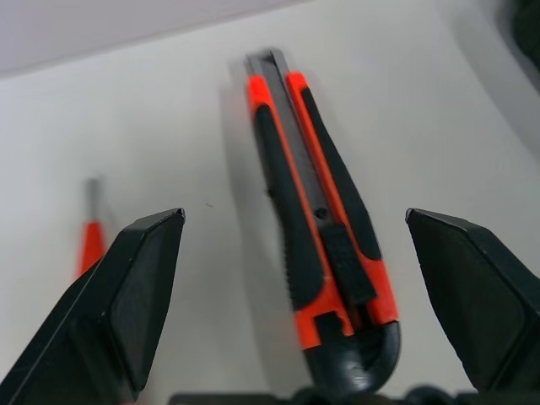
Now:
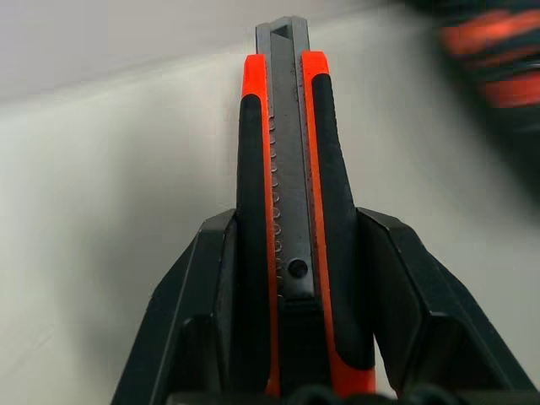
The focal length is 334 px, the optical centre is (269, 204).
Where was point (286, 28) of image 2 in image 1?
moved
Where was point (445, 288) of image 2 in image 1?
on the gripper
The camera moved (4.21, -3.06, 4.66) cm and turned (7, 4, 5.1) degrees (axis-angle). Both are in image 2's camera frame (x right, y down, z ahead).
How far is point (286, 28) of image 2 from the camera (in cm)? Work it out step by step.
Match in image 1: it moved, so can't triangulate
Depth: about 12.5 cm
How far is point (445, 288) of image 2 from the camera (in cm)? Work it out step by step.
Match in image 1: it moves with the camera, so can't triangulate
Depth: about 6.2 cm
